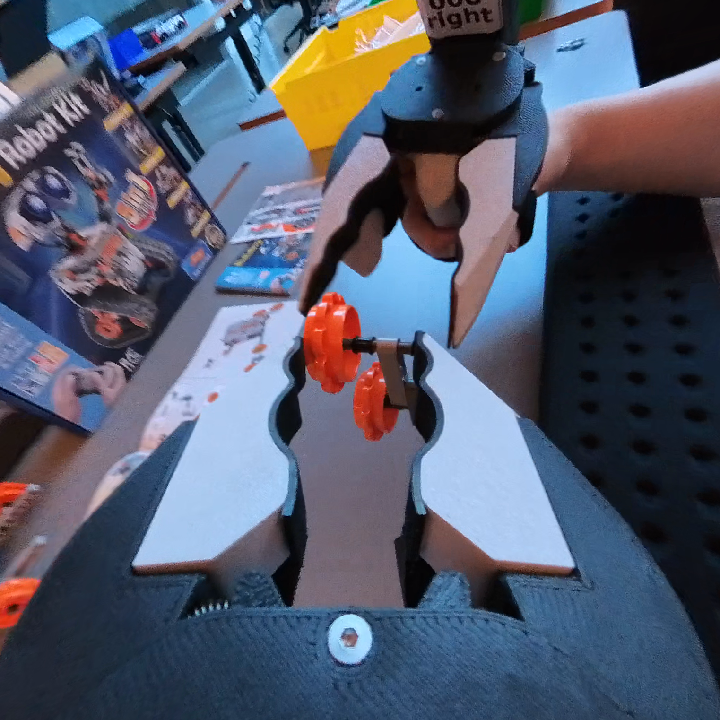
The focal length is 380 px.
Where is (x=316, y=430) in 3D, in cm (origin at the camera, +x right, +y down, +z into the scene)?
(-3.5, 5.7, 29.6)

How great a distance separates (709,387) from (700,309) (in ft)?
0.179

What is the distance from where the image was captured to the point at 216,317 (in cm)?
43.9

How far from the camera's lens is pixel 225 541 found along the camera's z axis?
6.5cm

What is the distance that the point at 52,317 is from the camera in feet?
1.177

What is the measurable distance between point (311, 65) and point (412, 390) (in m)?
0.702

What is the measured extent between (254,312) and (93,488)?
0.224 metres

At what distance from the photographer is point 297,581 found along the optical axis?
231 millimetres

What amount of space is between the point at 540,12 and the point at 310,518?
83.8cm

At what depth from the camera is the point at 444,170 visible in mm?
211

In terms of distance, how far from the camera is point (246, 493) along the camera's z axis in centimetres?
7.4

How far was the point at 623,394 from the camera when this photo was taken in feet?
0.694

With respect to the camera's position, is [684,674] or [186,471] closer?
[684,674]

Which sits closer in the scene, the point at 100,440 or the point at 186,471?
the point at 186,471

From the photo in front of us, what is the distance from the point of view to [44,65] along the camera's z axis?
5.470 feet

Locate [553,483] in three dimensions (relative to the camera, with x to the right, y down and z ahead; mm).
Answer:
(39, 25, 75)

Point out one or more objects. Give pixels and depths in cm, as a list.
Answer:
- small assembly [391, 374]: 14.9 cm
- kit box [70, 224]: 37.1 cm
- orange wheel [331, 346]: 14.0 cm
- black perforated mat [635, 362]: 22.0 cm

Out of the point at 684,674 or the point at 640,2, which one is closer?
the point at 684,674
